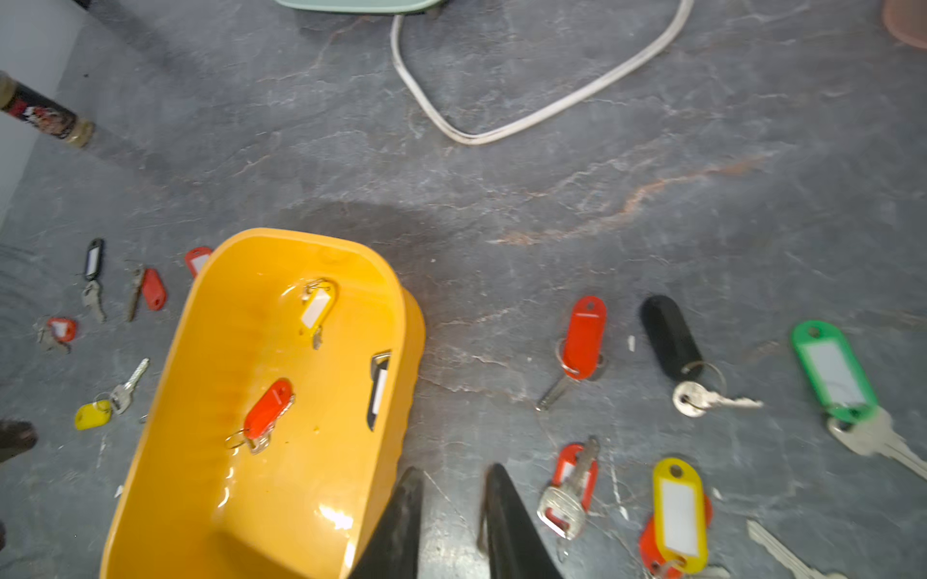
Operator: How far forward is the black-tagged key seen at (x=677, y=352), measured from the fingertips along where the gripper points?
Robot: roughly 9.1 cm
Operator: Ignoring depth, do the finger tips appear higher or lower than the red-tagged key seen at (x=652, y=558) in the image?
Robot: higher
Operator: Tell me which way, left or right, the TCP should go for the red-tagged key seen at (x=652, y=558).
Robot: right
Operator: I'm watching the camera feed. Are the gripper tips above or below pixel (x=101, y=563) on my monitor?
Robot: above
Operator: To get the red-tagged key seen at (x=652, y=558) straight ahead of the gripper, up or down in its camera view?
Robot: down
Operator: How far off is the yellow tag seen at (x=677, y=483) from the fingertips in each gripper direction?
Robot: right: 12.0 cm, down: 7.8 cm and forward: 5.1 cm
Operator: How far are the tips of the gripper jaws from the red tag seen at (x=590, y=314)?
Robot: roughly 13.8 cm
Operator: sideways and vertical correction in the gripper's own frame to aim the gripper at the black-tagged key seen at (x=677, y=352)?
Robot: right: 12.9 cm and down: 2.8 cm
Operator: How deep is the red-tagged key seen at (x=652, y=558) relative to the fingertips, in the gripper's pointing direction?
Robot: roughly 3.3 cm
